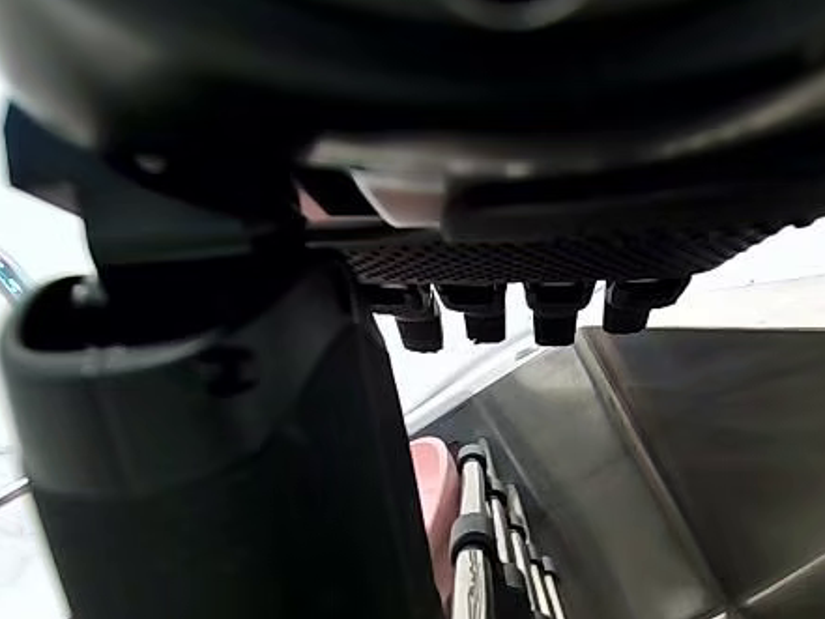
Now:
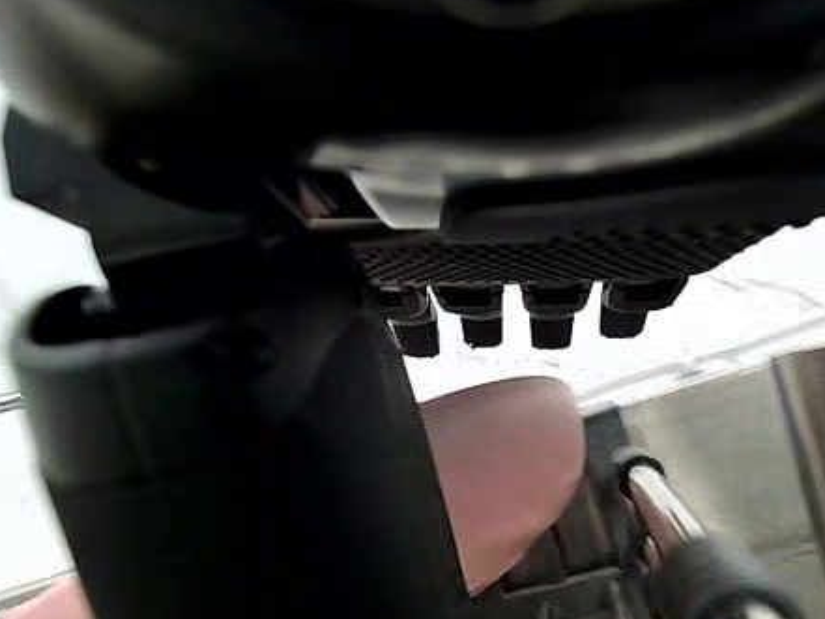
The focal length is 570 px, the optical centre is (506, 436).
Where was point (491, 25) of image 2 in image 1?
on the gripper
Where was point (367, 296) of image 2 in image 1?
on the gripper
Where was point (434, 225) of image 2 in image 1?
on the gripper
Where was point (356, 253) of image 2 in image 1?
on the gripper
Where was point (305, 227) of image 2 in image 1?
on the gripper
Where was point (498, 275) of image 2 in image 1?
on the gripper
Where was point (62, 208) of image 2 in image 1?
on the gripper
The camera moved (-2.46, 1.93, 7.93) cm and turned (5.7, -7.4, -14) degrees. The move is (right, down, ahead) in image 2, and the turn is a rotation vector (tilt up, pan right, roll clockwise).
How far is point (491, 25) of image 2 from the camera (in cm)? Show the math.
In image 1: it moves with the camera, so can't triangulate
Depth by eye ≈ 4.1 cm
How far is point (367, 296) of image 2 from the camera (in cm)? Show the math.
In image 1: it moves with the camera, so can't triangulate
Depth by eye ≈ 6.9 cm
